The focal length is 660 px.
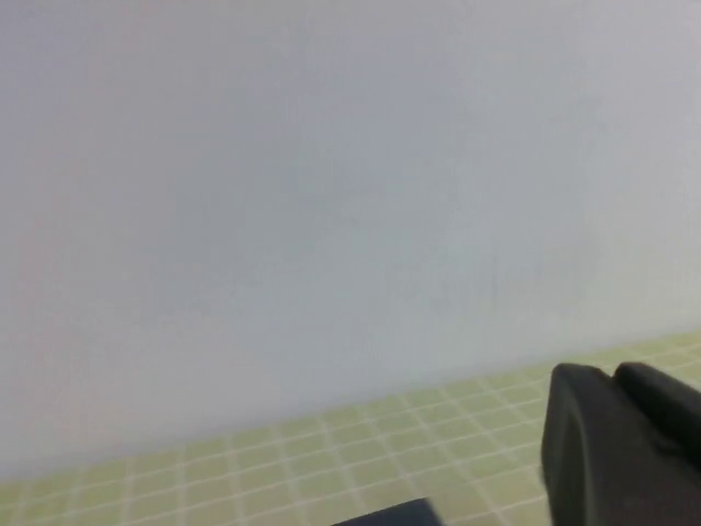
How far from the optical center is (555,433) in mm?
111

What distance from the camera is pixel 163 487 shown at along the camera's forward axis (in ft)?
2.052

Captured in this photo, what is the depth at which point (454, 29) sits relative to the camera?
2.215ft

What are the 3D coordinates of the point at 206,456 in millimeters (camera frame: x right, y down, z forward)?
(-138, 186, 672)

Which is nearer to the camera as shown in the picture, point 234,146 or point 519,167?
point 234,146

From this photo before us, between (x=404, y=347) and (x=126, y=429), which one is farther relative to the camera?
(x=404, y=347)

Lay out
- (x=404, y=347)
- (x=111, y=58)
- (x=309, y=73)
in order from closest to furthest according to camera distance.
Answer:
(x=111, y=58) → (x=309, y=73) → (x=404, y=347)

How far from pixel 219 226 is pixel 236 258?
3.8 cm

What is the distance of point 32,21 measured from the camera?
571 mm

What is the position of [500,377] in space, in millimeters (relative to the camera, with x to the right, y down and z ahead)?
(178, 120, 757)

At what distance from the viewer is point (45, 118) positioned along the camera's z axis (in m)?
0.597

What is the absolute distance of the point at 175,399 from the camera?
70.8 centimetres

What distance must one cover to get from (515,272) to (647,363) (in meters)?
0.174

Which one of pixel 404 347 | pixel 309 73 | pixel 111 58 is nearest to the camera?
pixel 111 58

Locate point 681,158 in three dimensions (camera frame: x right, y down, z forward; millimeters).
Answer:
(399, -134, 789)

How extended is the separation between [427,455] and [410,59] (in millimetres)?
388

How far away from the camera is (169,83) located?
2.010 ft

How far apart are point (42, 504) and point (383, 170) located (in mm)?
464

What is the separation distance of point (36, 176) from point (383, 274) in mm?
357

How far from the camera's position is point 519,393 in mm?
710

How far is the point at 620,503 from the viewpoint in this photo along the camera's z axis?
0.076m

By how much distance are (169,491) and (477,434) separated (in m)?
0.294

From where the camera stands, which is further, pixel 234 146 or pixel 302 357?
pixel 302 357
